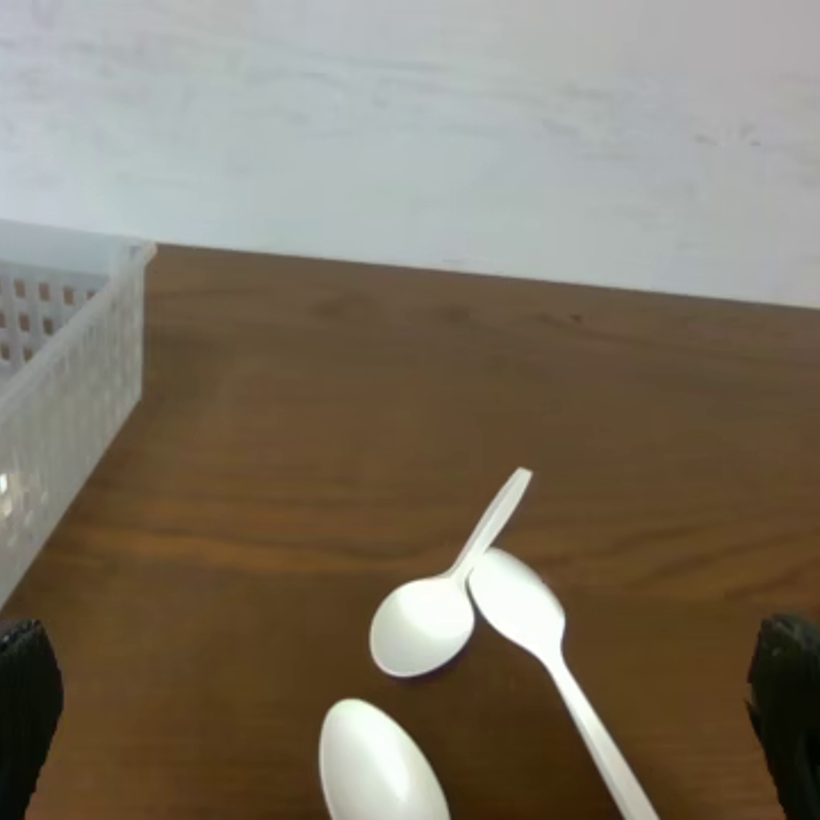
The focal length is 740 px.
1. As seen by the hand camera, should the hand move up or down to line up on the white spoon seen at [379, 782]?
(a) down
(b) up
(a)
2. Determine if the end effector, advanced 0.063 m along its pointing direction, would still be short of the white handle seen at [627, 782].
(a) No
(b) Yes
(b)
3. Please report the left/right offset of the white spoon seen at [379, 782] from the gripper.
Left 0.004 m.
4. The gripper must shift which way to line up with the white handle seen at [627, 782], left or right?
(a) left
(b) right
(b)
